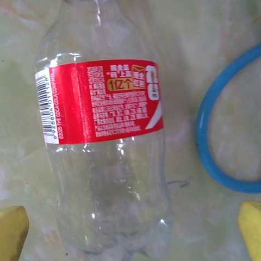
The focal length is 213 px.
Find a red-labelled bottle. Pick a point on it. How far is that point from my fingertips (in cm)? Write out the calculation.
Where the fingertips would meet: at (132, 213), depth ≈ 9.3 cm
Red-labelled bottle: at (102, 158), depth ≈ 8.6 cm
Ahead = object depth - fingertip depth = 8.6 - 9.3 = -0.7 cm
Right of the fingertips ≈ -1.2 cm
Down from the fingertips ≈ -2.6 cm
Distance = √(ahead² + right² + down²) = √((-0.7)² + (-1.2)² + (-2.6)²) = 2.9 cm
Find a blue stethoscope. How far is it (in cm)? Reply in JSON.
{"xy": [222, 177], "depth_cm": 16.0}
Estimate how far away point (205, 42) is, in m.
0.15
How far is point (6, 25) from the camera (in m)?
0.13
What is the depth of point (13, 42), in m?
0.13
